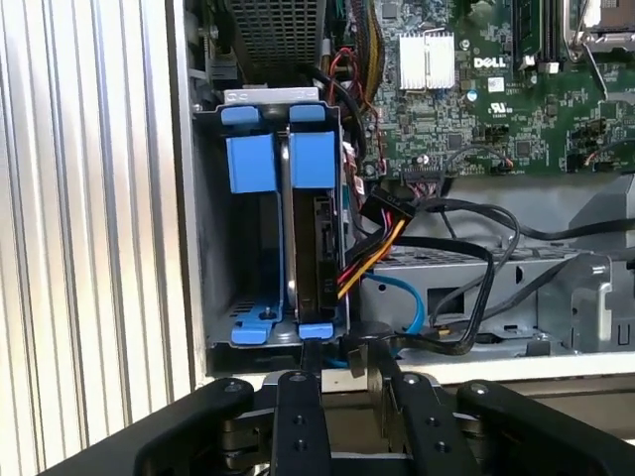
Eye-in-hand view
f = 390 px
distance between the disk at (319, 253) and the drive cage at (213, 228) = 2.6 in
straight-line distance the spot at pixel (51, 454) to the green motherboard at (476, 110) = 19.1 in
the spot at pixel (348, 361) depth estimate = 6.9 in
